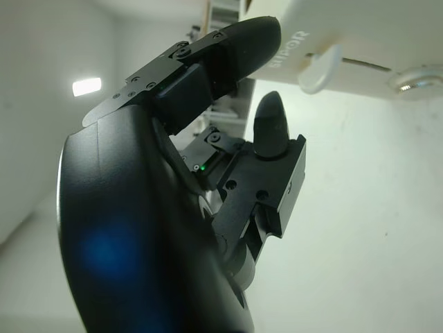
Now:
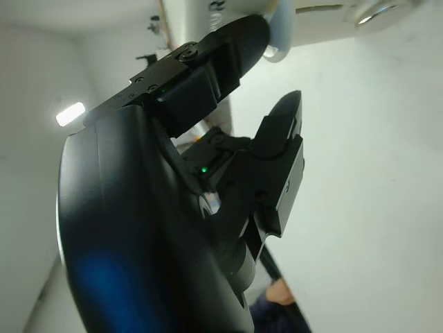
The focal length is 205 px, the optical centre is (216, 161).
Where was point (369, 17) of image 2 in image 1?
[408, 87]
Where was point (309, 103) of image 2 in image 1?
[326, 144]
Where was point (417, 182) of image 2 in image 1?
[409, 239]
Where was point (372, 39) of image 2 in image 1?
[400, 107]
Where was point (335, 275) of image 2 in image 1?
[303, 315]
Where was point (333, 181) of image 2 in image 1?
[329, 221]
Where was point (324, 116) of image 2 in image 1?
[337, 160]
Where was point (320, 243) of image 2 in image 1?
[298, 280]
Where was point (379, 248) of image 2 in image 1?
[356, 295]
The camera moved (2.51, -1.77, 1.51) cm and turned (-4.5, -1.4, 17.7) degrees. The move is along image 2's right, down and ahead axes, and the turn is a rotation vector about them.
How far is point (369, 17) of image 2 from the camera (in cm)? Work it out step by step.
In image 1: (408, 87)
Lens distortion: small
Without the rotation = (408, 87) rotated by (4.5, 1.4, -17.7) degrees = (390, 6)
Shift in x = 390 - 369 = 21 px
Pixels from centre = 390 - 216 = 174 px
Depth = (focal length * move right - pixels from centre * move ahead) / shift = (205 * 2.51 - 174 * 1.51) / 21 = (514.55 - 262.74) / 21 = 251.81 / 21 = 12.0 cm
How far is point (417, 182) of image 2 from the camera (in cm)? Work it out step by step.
In image 1: (409, 239)
Lens distortion: small
Without the rotation = (409, 239) rotated by (4.5, 1.4, -17.7) degrees = (428, 160)
Shift in y = 160 - 182 = -22 px
Pixels from centre = 160 - 161 = -1 px
Depth = (focal length * move down - pixels from centre * move ahead) / shift = (205 * (-1.77) - (-1) * 1.51) / (-22) = (-362.85 - (-1.51)) / (-22) = -361.34 / (-22) = 16.4 cm
